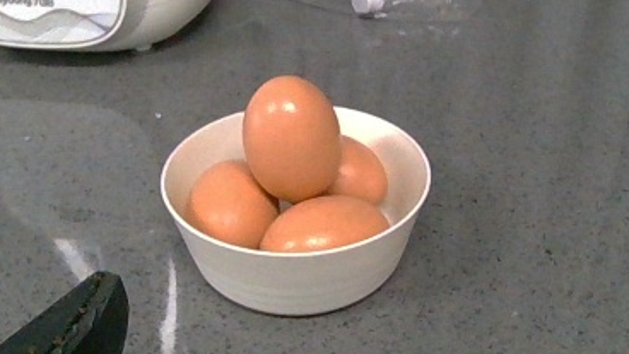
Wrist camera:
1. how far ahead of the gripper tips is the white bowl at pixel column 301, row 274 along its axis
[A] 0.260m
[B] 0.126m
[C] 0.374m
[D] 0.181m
B
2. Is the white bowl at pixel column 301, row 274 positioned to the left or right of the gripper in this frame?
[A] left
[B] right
A
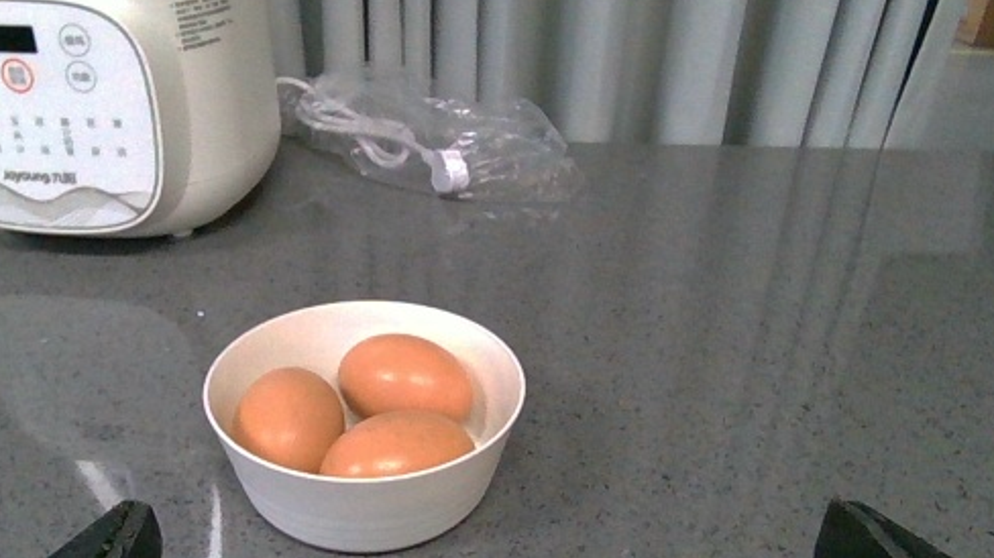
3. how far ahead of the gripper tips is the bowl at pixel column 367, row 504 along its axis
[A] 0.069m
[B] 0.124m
B
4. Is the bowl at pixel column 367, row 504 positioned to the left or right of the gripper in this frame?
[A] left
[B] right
A
